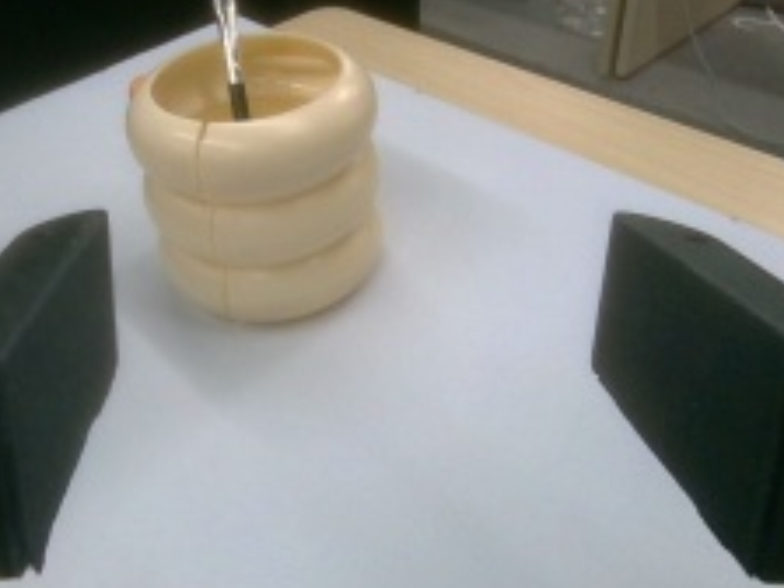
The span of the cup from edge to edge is 10 cm.
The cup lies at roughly 29 cm from the camera.
